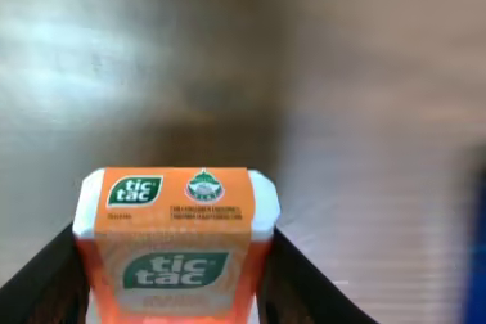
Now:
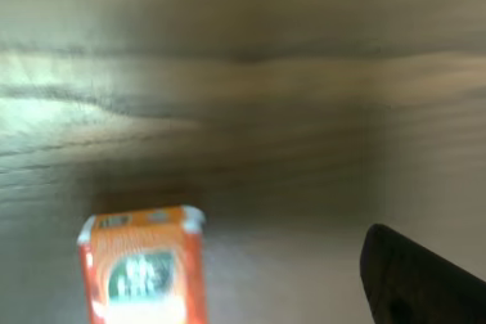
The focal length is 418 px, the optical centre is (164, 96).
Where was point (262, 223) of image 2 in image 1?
out of view
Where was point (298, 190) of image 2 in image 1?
out of view
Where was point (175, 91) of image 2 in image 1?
out of view
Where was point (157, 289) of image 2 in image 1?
out of view
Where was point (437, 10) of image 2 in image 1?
out of view
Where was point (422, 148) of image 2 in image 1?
out of view
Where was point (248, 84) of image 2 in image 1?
out of view
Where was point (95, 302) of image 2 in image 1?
out of view
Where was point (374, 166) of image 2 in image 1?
out of view
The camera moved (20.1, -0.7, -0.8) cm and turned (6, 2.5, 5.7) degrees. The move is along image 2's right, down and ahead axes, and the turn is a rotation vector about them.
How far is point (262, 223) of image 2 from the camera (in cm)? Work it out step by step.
Match in image 1: out of view, so can't triangulate
Depth by eye ≈ 14.7 cm
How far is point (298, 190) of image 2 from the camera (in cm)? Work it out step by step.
Match in image 1: out of view, so can't triangulate
Depth by eye ≈ 14.7 cm
